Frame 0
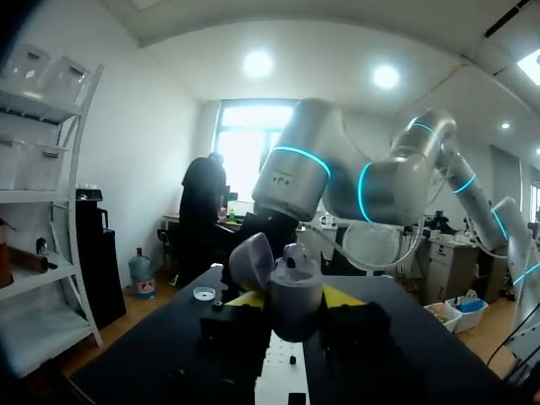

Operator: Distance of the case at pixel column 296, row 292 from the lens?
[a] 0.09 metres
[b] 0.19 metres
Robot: [a] 0.09 metres
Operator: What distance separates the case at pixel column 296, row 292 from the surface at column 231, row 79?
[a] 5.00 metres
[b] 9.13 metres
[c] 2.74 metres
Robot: [c] 2.74 metres
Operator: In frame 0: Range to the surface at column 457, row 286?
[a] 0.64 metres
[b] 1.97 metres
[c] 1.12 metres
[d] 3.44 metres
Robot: [c] 1.12 metres
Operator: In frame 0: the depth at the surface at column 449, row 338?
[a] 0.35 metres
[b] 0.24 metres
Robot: [b] 0.24 metres
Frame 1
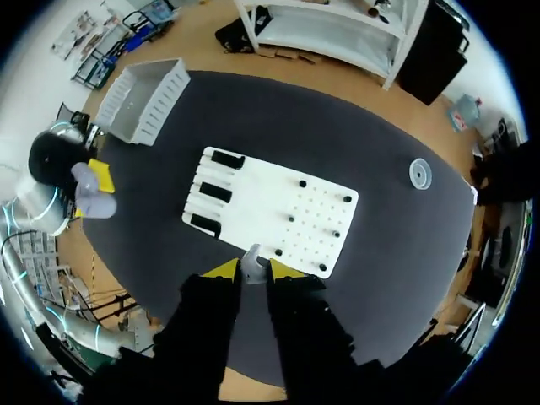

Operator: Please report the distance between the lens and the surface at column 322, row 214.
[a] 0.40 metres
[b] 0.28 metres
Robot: [b] 0.28 metres
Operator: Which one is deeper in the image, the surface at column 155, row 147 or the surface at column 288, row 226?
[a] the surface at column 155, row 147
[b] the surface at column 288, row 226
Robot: [a] the surface at column 155, row 147
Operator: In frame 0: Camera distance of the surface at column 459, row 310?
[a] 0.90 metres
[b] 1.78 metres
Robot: [a] 0.90 metres
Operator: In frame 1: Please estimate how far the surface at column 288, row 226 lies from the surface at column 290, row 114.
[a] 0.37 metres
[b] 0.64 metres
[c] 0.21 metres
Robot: [c] 0.21 metres
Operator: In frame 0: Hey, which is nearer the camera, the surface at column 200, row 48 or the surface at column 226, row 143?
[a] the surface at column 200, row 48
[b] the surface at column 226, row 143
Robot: [a] the surface at column 200, row 48
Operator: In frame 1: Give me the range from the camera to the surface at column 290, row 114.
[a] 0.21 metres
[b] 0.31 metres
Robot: [b] 0.31 metres
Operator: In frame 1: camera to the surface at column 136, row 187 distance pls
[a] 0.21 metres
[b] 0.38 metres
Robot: [b] 0.38 metres
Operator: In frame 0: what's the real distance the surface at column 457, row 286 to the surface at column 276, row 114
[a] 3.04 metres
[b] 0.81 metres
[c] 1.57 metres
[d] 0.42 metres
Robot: [a] 3.04 metres
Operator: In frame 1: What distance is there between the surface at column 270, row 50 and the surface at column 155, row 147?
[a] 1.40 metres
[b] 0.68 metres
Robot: [a] 1.40 metres
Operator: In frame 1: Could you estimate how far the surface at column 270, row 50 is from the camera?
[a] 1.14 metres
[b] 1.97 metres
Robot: [a] 1.14 metres
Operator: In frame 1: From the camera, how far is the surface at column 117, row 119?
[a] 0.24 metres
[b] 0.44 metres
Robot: [b] 0.44 metres
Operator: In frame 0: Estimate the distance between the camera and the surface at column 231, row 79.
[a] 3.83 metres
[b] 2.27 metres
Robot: [b] 2.27 metres
